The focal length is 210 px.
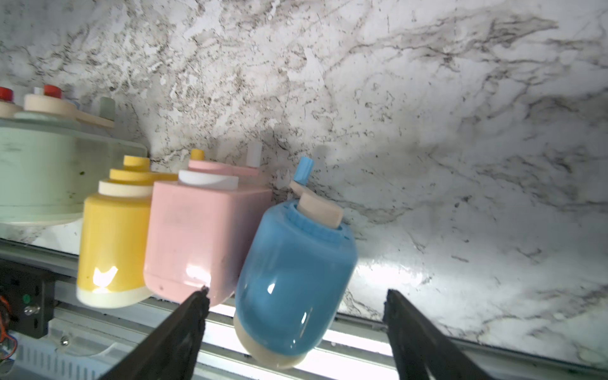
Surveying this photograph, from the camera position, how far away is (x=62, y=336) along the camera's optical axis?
240 millimetres

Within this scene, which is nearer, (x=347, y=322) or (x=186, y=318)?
(x=186, y=318)

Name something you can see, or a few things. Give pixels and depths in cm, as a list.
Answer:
- darker blue sharpener [296, 262]: 10.4 cm

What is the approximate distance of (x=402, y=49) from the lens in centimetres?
16.5

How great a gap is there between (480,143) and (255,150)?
0.568 ft

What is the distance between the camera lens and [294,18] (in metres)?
0.18

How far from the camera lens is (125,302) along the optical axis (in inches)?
5.17

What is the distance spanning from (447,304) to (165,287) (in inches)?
7.69

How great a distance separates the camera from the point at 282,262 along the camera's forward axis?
0.10 m

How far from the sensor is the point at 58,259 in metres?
0.24

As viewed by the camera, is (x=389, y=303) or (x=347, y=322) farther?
(x=347, y=322)

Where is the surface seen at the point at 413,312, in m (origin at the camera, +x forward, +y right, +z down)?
(0.082, 0.045, 0.046)

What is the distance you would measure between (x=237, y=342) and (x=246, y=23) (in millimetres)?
271

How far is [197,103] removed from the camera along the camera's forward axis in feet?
0.66

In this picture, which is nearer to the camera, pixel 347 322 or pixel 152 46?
pixel 347 322

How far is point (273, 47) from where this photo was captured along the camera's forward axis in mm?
186

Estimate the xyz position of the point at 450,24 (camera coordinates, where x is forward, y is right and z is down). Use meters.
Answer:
(0.158, 0.115, -0.111)

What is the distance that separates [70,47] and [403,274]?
1.311 ft
